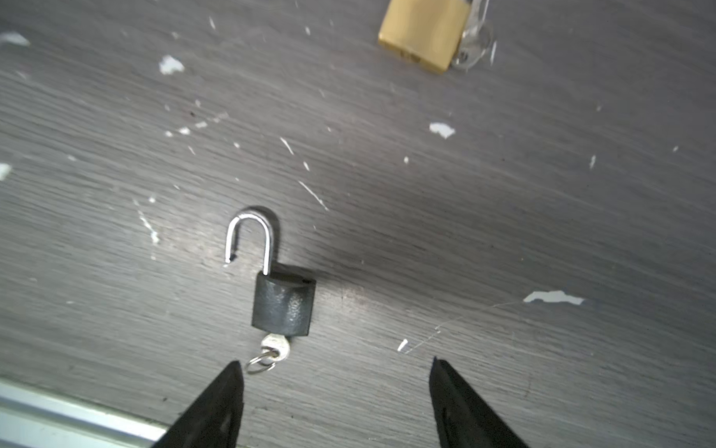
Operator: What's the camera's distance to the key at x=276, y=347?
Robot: Approximately 14.4 centimeters.
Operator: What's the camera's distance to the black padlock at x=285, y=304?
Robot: Approximately 13.3 centimeters.
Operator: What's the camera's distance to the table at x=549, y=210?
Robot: Approximately 15.0 centimeters.
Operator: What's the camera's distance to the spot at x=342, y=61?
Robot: Approximately 12.7 centimeters.
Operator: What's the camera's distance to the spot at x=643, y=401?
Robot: Approximately 17.8 centimeters.
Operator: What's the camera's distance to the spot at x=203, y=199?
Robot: Approximately 13.4 centimeters.
